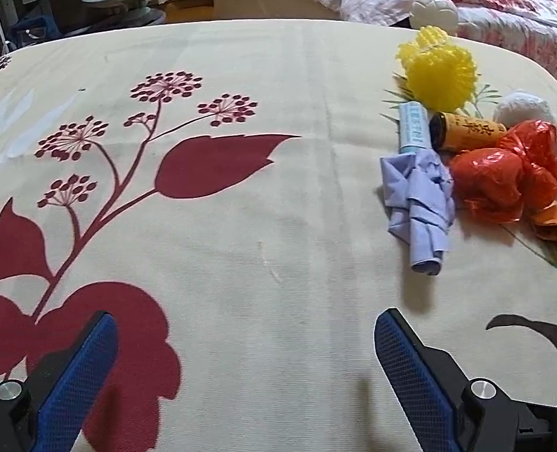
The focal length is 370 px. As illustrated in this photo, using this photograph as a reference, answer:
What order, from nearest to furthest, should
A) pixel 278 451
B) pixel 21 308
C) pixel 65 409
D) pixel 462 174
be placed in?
pixel 65 409 < pixel 278 451 < pixel 21 308 < pixel 462 174

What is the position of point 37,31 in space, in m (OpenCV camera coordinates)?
(-1.234, -1.016, 1.418)

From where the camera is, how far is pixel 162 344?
13.2 centimetres

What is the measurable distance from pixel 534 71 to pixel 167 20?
8.281 feet

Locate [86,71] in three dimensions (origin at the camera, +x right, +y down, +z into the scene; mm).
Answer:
(-182, -149, 297)

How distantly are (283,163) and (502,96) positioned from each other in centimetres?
23.7

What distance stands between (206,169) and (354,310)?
0.110m

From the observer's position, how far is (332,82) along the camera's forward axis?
270mm

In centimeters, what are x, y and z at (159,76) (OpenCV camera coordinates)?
(-9.8, -12.6, 28.0)

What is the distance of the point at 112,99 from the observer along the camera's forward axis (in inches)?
10.04

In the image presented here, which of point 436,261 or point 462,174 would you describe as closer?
point 436,261

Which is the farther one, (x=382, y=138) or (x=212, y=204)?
(x=382, y=138)

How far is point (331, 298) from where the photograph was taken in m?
0.148

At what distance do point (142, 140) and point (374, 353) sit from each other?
0.180 metres

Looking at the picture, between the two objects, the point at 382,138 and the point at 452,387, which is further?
the point at 382,138

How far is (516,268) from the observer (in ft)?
0.518

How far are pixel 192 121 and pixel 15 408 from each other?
0.669ft

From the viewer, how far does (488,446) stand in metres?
0.055

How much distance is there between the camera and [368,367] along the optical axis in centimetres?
12.8

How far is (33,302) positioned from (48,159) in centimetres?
11.1

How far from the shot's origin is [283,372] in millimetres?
127

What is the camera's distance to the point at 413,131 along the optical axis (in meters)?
0.208

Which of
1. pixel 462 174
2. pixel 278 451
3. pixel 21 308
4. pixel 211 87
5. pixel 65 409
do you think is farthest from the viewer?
pixel 211 87
